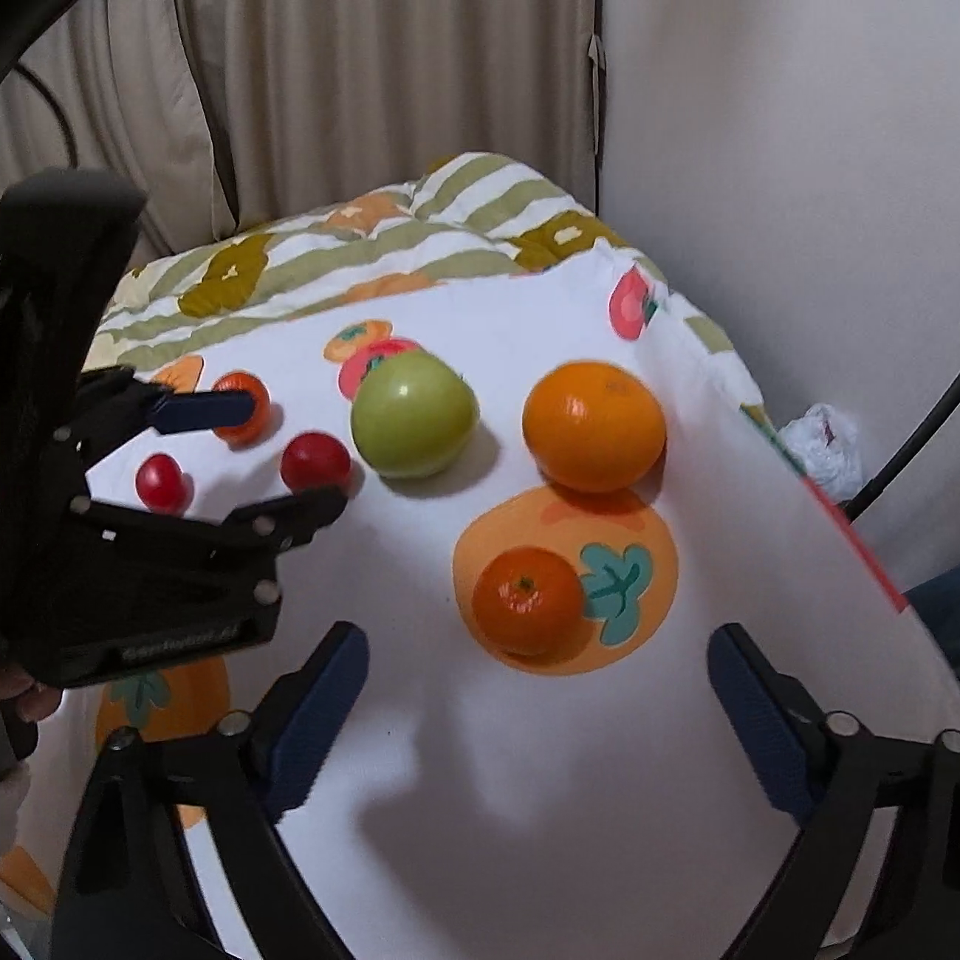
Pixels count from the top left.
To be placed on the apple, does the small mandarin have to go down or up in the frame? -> Up.
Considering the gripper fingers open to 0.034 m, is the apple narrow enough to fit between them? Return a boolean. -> False
